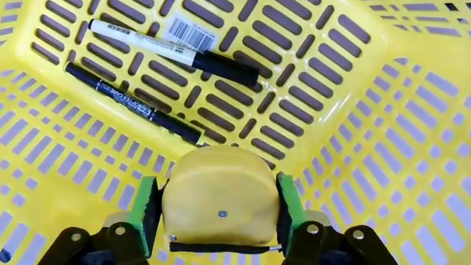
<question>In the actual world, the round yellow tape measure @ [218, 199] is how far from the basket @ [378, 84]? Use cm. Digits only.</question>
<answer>16.3</answer>
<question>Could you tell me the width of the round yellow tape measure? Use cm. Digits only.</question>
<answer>4.9</answer>
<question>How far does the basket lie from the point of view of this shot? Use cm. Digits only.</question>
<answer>20.9</answer>
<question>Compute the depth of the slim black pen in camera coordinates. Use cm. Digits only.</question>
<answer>23.8</answer>
